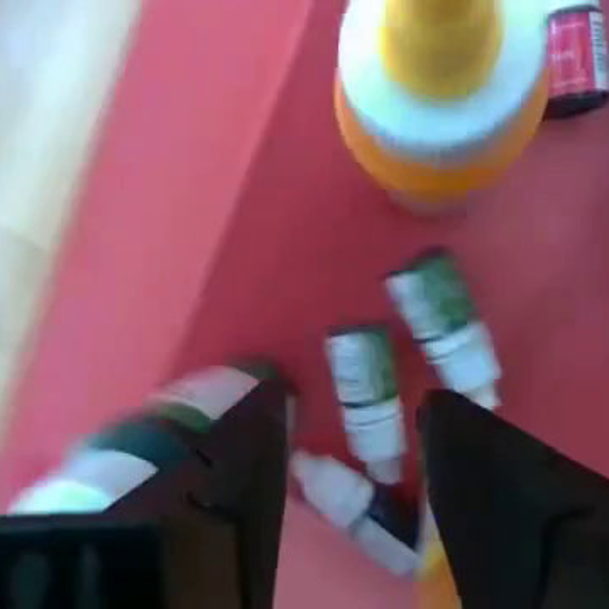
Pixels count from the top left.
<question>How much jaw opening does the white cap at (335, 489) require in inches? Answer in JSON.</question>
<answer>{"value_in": 0.6}</answer>
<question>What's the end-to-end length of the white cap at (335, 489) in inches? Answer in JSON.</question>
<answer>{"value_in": 1.1}</answer>
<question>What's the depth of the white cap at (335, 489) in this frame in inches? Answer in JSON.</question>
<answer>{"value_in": 6.6}</answer>
